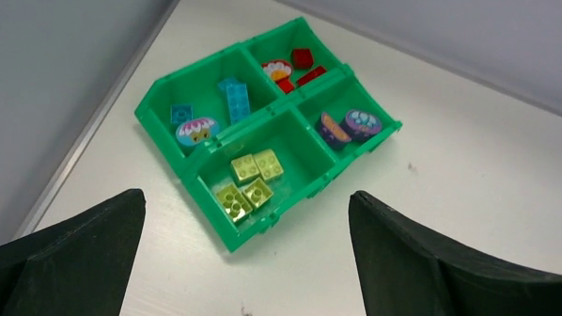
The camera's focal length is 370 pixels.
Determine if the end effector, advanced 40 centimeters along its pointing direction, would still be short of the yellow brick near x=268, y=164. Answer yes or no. no
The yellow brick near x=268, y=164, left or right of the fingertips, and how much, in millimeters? right 20 millimeters
